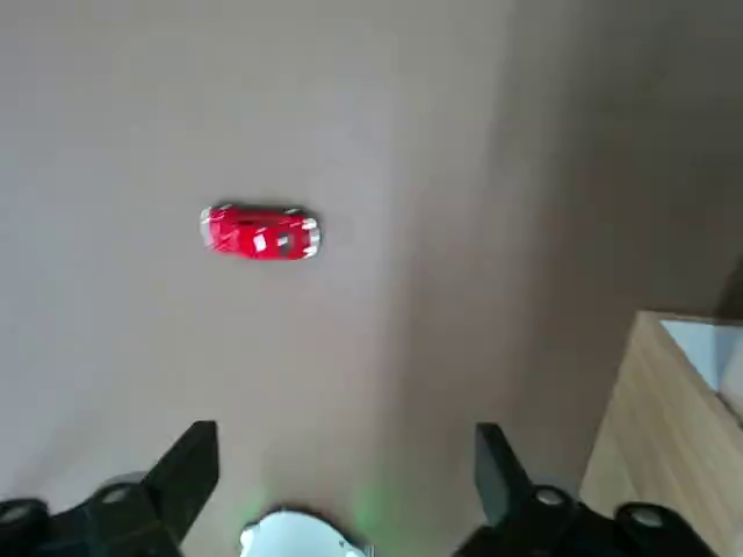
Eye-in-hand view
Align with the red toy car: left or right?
left
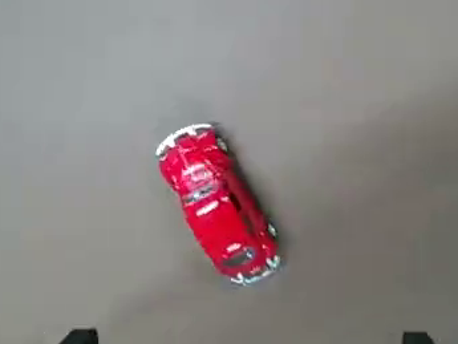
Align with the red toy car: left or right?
left
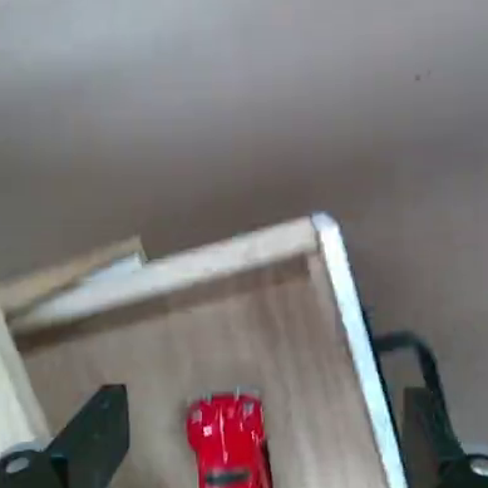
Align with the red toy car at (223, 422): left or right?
left
